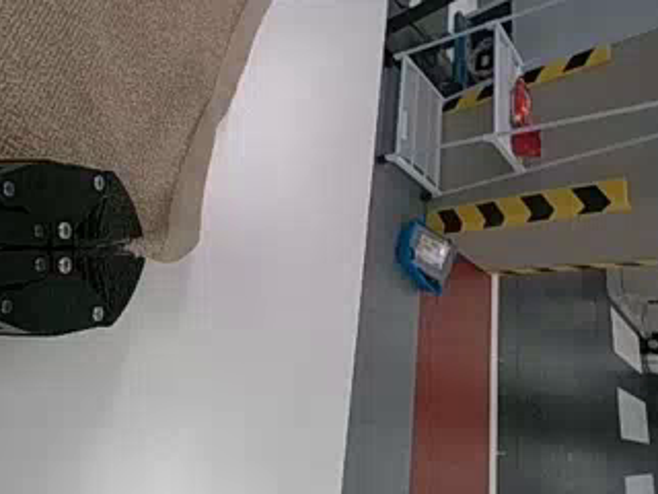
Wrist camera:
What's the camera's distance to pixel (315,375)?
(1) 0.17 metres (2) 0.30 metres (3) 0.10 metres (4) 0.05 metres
2
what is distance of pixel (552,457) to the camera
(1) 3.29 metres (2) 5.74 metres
1
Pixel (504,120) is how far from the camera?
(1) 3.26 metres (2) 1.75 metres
2
